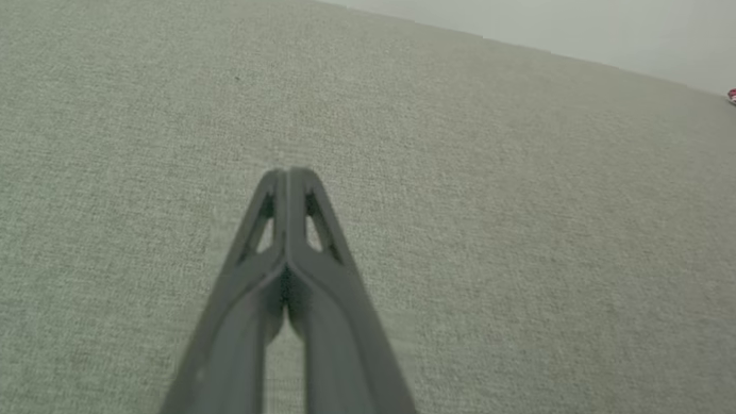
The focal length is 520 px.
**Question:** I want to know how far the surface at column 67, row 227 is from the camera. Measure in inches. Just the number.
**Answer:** 6.7

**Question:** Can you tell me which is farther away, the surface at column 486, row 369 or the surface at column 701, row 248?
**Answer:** surface at column 701, row 248

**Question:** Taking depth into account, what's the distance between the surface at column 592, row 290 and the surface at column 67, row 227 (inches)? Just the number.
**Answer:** 8.2

